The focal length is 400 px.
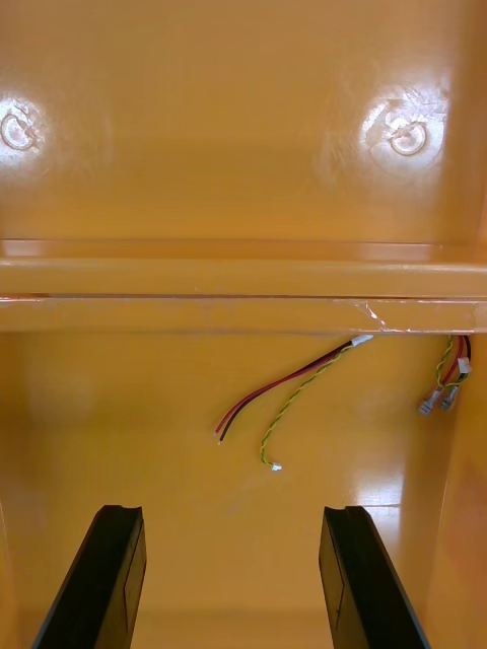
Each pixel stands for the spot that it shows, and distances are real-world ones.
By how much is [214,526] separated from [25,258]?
21.1 centimetres

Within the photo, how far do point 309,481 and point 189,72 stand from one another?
0.253m

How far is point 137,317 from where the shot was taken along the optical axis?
6.73 inches

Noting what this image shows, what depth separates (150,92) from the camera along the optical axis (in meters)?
0.206

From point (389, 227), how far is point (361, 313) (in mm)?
82

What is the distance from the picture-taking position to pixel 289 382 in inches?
9.73

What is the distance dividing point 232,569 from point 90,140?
0.291 metres

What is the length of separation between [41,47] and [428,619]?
444 mm

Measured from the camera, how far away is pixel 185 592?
28.7 cm

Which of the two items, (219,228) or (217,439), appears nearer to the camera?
(219,228)

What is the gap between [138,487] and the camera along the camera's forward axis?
264 mm

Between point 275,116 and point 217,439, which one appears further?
point 217,439

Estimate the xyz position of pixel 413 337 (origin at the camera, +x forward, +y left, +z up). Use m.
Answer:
(0.241, -0.108, -0.008)

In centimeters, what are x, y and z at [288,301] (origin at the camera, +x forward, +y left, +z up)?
(16.9, -2.3, 0.9)

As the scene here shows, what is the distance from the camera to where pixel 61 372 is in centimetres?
24.4

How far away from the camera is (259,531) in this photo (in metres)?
0.275

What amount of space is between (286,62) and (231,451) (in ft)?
0.740

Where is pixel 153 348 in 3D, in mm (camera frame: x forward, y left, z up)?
(241, 49, -14)

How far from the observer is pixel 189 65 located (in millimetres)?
203

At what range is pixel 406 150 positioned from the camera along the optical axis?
8.46 inches
